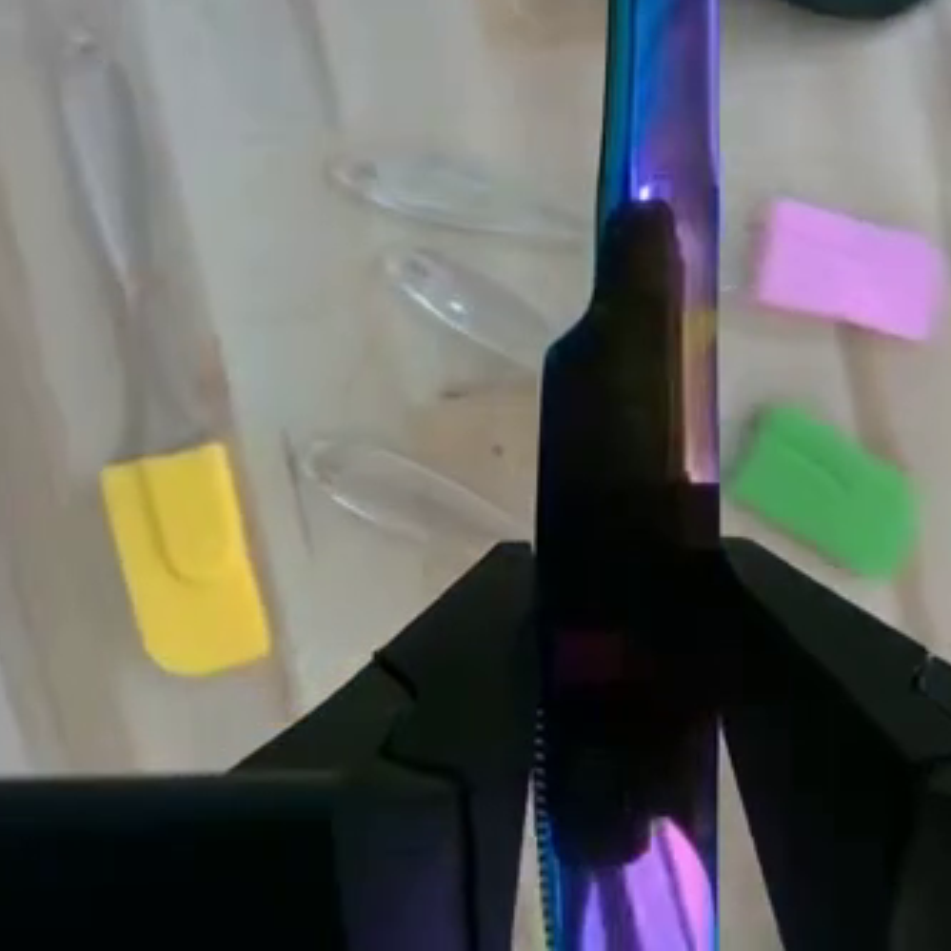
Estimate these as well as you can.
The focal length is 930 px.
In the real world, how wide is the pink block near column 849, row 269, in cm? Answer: 3.0cm
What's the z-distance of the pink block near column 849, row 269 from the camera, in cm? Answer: 28.1cm
